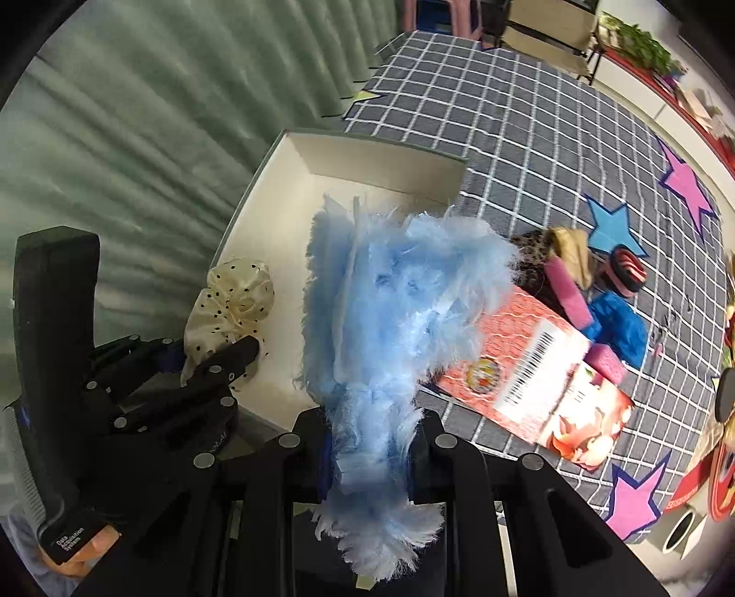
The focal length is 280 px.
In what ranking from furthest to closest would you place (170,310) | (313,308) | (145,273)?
1. (170,310)
2. (145,273)
3. (313,308)

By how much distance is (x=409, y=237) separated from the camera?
0.09m

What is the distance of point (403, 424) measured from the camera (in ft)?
0.28

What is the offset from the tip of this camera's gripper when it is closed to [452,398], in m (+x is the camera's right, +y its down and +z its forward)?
(0.089, 0.056, 0.163)

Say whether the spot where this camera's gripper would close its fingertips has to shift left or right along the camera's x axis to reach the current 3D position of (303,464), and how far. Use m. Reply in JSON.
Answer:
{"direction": "left", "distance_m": 0.020}

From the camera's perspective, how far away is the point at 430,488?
0.07 meters

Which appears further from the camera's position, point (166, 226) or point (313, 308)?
point (166, 226)

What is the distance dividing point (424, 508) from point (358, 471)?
0.096 feet

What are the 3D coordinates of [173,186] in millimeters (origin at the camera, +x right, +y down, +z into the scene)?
(-526, -341, 569)

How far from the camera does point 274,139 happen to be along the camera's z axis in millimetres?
806

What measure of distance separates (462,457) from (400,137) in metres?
0.39

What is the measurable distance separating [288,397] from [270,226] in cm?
20.0

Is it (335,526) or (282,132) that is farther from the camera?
(282,132)

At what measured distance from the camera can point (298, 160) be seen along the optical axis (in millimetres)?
309

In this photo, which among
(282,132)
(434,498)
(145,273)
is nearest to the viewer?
(434,498)

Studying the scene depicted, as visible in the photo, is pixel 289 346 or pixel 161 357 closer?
pixel 161 357

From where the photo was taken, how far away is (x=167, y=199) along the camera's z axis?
57.8 cm

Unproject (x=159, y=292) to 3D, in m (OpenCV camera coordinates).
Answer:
(-0.643, -0.066, 0.688)

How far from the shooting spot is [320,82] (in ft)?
2.60

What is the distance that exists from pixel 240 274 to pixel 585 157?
477 millimetres

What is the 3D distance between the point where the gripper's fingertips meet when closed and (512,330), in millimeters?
90

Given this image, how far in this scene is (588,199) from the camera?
284 millimetres

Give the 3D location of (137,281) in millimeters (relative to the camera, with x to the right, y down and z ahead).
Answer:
(-651, -90, 593)

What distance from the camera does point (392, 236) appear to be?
88mm

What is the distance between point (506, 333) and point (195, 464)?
162mm

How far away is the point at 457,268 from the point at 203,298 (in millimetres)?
152

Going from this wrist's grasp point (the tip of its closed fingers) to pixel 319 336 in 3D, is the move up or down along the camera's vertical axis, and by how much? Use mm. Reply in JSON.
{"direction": "up", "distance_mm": 29}
